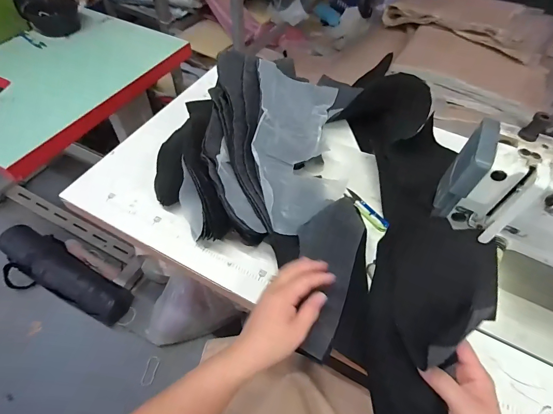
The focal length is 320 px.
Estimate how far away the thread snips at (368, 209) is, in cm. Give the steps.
Edge pixels: (346, 193), (387, 229)
Real size ≈ 9.7 cm
Size in the image = √((387 − 346)² + (229 − 193)²) = 55 px
Distance from the camera = focal length × real size / size in the image = 320 × 9.7 / 55 = 56.4 cm
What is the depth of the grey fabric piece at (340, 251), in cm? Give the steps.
Edge pixels: (346, 197), (302, 351)
Real size ≈ 21.5 cm
Size in the image = √((346 − 302)² + (351 − 197)²) = 160 px
Distance from the camera = focal length × real size / size in the image = 320 × 21.5 / 160 = 43.0 cm
